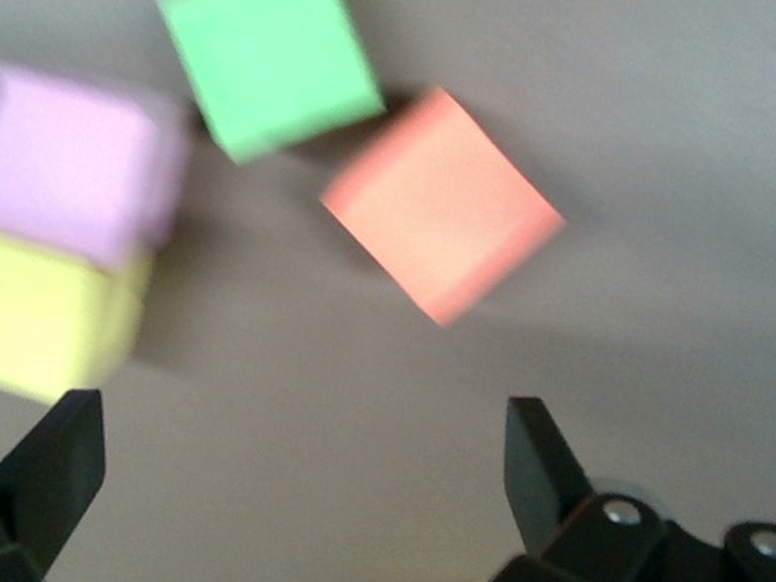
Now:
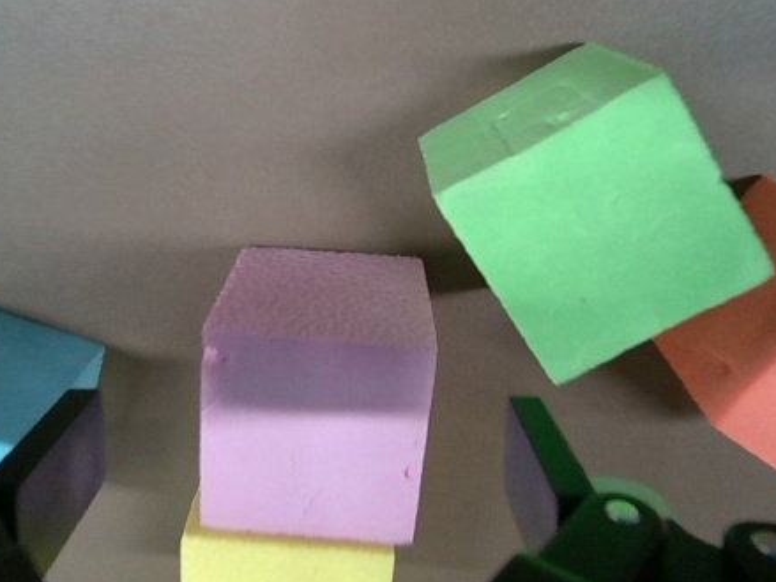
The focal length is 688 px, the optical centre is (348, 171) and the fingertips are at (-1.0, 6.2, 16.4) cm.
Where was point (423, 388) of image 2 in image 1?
[132, 134]
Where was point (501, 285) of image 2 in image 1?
[203, 79]
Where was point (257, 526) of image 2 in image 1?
[9, 225]
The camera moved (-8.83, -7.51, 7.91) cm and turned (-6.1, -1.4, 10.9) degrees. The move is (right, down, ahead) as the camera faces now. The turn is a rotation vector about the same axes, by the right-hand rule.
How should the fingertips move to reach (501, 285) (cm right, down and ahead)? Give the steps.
Match in image 1: (203, 79)
Lens distortion: small
Corrected for the turn = (203, 79) rotated by (6.1, 1.4, -10.9) degrees = (196, 32)
Shift in x = 196 - 501 = -305 px
Pixels from centre = 196 - 348 = -152 px
Depth = (focal length * move right - pixels from centre * move ahead) / shift = (688 * (-8.83) - (-152) * 7.91) / (-305) = (-6075.04 - (-1202.32)) / (-305) = -4872.72 / (-305) = 16.0 cm
Right of the camera = (x - centre x) * depth / focal length = (501 - 348) * 16.0 / 688 = 3.6 cm
Down from the camera = (y - centre y) * depth / focal length = (285 - 171) * 16.0 / 688 = 2.7 cm
Offset = (right, down, depth) - fingertips = (3.6, 2.7, 16.0) - (-1.0, 6.2, 16.4) = (4.6, -3.5, -0.4) cm
Is that point where the fingertips would close? no
